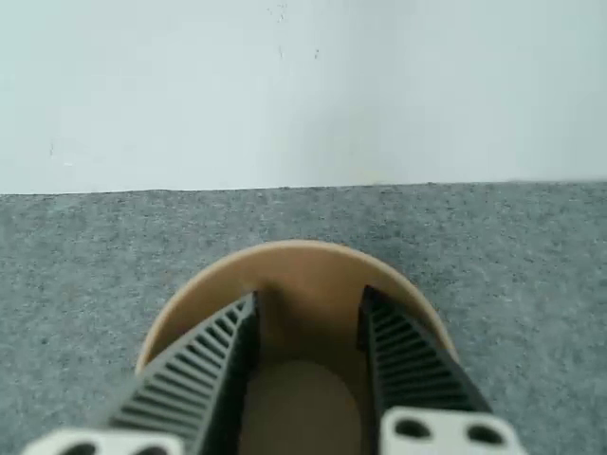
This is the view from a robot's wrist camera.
Prompt: What is the Euclidean distance between point <186, 437> and point <362, 172>? [inches]
Response: 8.6

Prompt: Please report the distance between the lens and point <541, 286>. [inches]
Response: 9.5

Prompt: Given point <186, 437> and point <512, 93>, return the one closer to the camera.
Response: point <186, 437>

Prompt: how far away is point <340, 56> from the camera in this shot
[inches]
Response: 10.0

Prompt: Can you tell how far point <362, 172> is from the camera? [inches]
Response: 10.7

Prompt: distance from camera to point <173, 147>? [inches]
Response: 11.1

